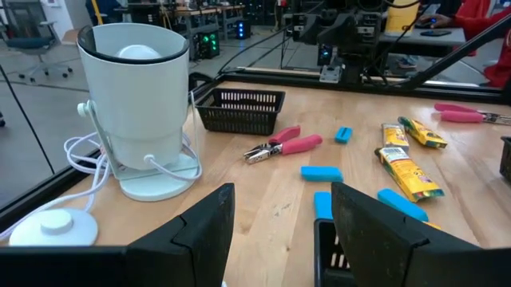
How far is the yellow crayon pack seen at (419, 188) displaced sideways from the gripper fingers?

19.3 cm to the right

What's the along-axis gap between the gripper tips and the yellow crayon pack seen at (419, 188)?

19.0 cm

tcp to the pliers seen at (279, 146) along the approach axis, how far

31.0 cm

